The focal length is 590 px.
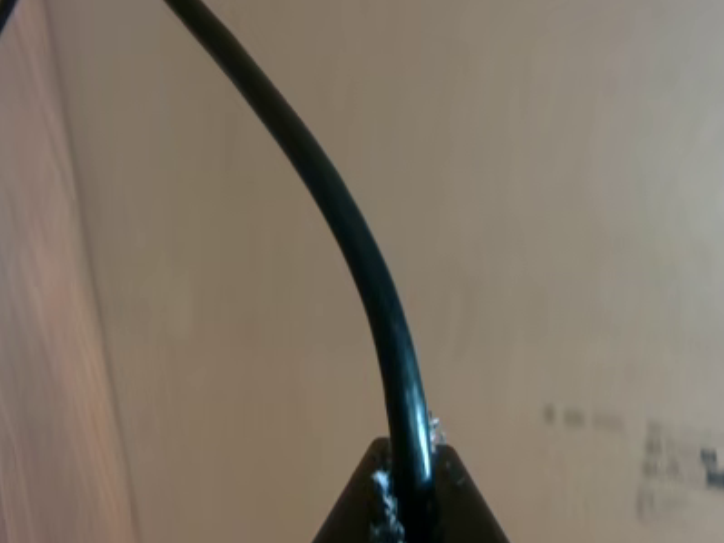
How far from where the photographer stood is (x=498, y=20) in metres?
0.486

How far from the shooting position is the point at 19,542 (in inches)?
25.35

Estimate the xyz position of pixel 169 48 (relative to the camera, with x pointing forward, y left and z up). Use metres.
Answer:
(0.588, 0.184, 0.216)

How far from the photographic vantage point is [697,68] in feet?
1.464

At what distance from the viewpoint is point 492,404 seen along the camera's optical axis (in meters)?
0.596

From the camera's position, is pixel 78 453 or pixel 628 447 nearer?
pixel 628 447

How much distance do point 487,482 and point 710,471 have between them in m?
0.223

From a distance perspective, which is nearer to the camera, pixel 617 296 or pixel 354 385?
pixel 617 296

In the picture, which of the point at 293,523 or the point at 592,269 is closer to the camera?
the point at 592,269

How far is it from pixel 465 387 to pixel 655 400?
18.5 centimetres

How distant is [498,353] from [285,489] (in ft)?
1.045

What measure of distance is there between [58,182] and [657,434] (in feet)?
2.163

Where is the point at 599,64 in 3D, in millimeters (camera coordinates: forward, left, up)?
(470, -198, 172)

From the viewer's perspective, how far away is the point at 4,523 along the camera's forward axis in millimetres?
625

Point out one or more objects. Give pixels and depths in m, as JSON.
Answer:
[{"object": "cardboard wall", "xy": [568, 302], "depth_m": 0.539}]

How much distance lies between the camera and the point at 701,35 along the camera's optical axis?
0.439 meters

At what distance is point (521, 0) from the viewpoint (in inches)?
18.70

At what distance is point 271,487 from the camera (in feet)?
2.367
